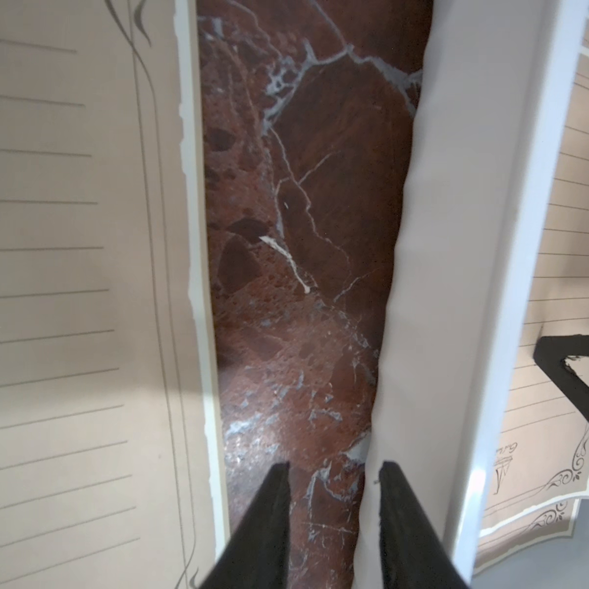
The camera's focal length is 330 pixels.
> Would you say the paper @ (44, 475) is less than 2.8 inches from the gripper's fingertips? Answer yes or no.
No.
